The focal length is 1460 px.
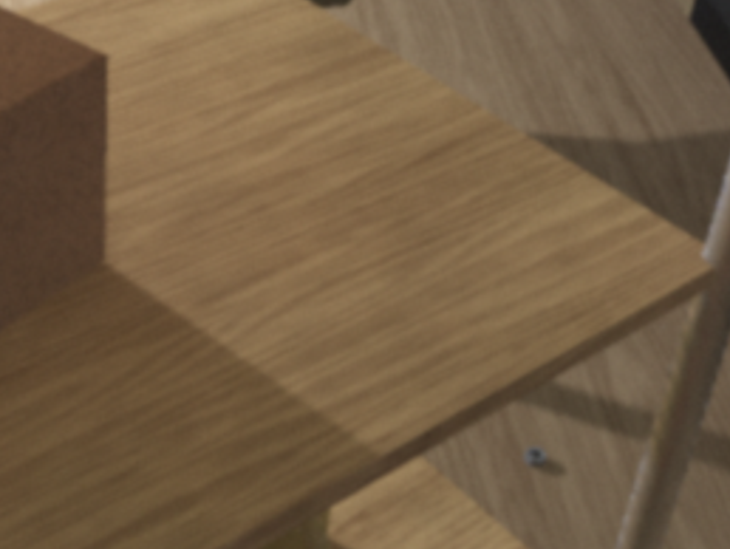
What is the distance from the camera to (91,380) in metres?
0.469

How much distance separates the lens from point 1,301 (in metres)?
0.474

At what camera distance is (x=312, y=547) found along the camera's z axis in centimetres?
59.2

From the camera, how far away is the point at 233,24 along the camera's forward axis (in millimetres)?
667

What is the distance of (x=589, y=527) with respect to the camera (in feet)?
2.456
